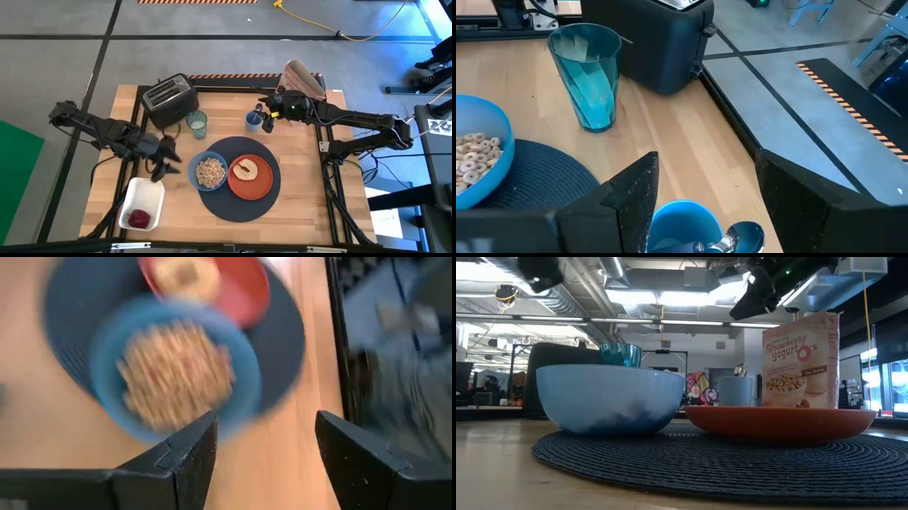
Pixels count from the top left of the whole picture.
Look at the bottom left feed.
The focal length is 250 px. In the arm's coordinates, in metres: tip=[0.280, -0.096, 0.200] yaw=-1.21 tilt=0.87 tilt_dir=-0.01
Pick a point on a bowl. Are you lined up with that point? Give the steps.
Bowl: pixel (177, 374)
Where the gripper would land if lowered straight down: (181, 464)
Error right in the picture ≈ -0.022 m
Error up in the picture ≈ 0.093 m
Picture right, in the arm's axes = (cos(yaw), sin(yaw)) = (cos(-1.21), sin(-1.21)) = (0.353, -0.936)
Picture up, in the arm's axes = (-sin(yaw), cos(yaw)) = (0.936, 0.353)
Move = error right × picture right + error up × picture up = -0.022 × (0.353, -0.936) + 0.093 × (0.936, 0.353) = (0.079, 0.053) m
Target = tip + move = (0.280, -0.096) + (0.079, 0.053) = (0.359, -0.043) m
Distance to move = √(0.079² + 0.053²) = 0.095 m
Lined up (within 0.02 m)? 0.095 ≥ 0.02, so no
